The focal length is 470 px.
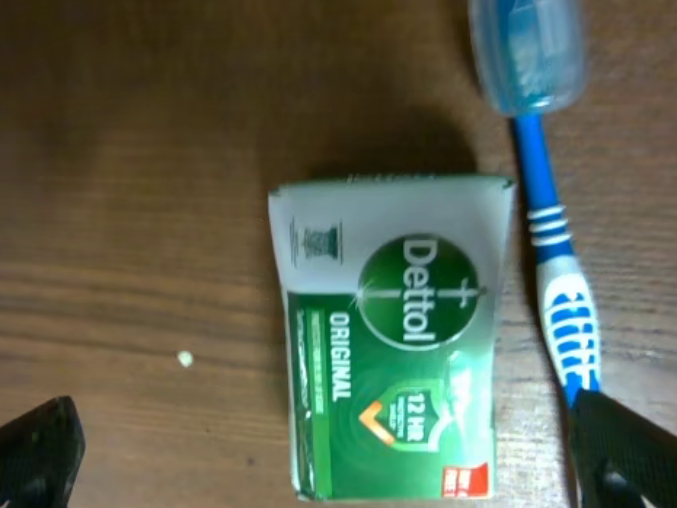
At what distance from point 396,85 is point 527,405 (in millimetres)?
103

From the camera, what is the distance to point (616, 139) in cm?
12.8

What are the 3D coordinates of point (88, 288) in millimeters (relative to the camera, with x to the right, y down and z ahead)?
(-82, 11, 149)

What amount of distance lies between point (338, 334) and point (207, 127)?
0.070m

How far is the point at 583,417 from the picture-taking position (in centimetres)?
8.7

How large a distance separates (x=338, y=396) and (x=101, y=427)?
98mm

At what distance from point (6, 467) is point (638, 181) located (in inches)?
6.02

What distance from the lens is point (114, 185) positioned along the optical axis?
0.458ft

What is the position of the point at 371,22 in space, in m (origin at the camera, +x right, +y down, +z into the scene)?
(0.009, -0.061, 0.124)

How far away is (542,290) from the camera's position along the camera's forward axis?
0.420 ft

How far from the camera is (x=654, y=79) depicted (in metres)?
0.124

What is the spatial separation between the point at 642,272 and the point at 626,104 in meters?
0.047

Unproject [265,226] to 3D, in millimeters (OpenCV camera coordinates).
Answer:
(-22, -8, 140)

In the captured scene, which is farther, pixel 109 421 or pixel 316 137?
pixel 109 421

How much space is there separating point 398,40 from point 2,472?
0.409 ft

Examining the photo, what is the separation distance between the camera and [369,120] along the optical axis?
13.0 centimetres

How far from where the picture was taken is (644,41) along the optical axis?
122mm

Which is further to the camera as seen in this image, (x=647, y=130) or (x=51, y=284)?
(x=51, y=284)

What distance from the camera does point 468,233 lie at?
0.106 meters

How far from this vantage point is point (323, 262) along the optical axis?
0.111m

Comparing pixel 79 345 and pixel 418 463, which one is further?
pixel 79 345
